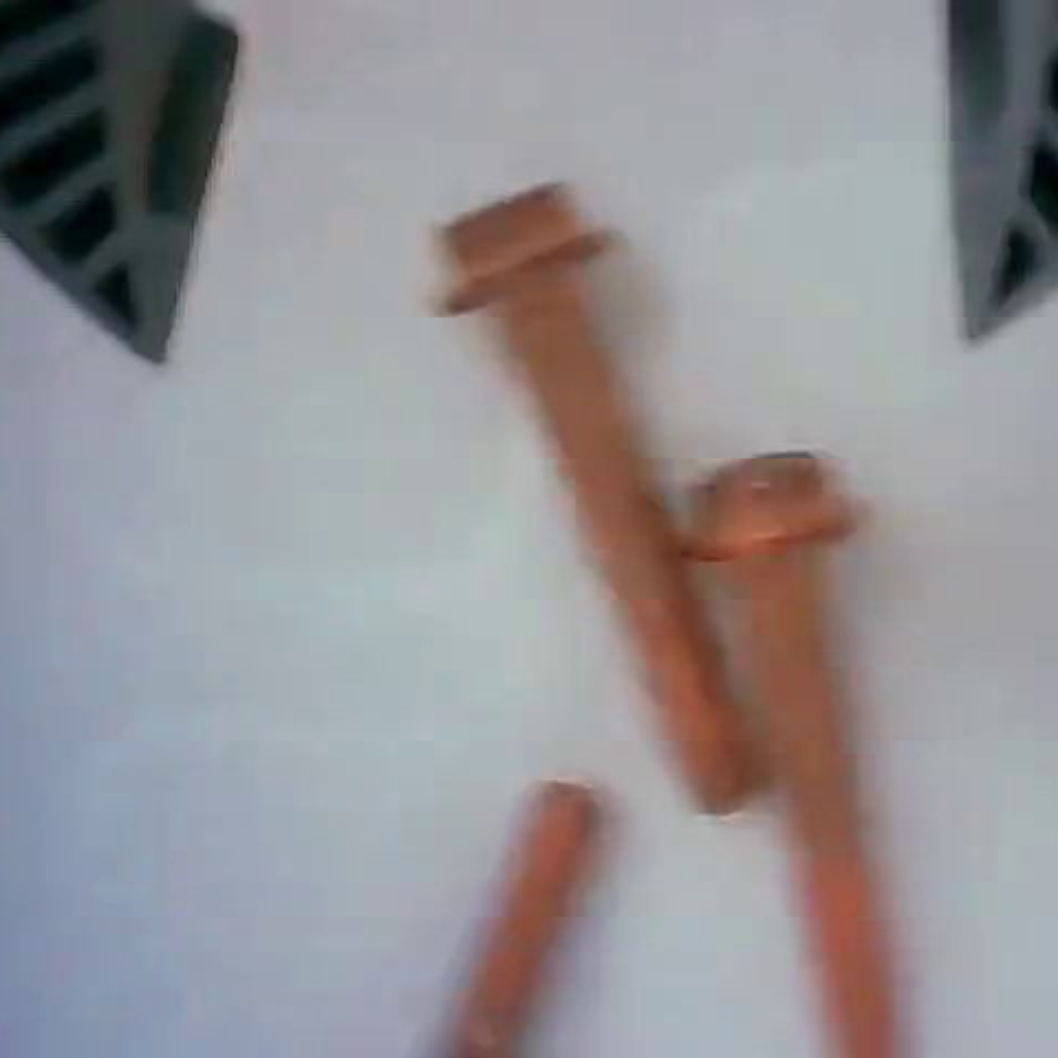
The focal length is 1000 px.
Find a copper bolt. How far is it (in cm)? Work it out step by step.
Location: (554, 854)
Endpoints: (498, 916), (558, 937)
Apparent size = √((558 − 498)² + (937 − 916)²) = 64 px
Physical size ≈ 1.5 cm
Depth = focal length × physical size ÷ apparent size = 1000 × 1.5 ÷ 64 = 23.4 cm
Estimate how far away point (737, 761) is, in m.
0.233
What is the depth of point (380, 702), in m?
0.243
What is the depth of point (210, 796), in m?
0.242
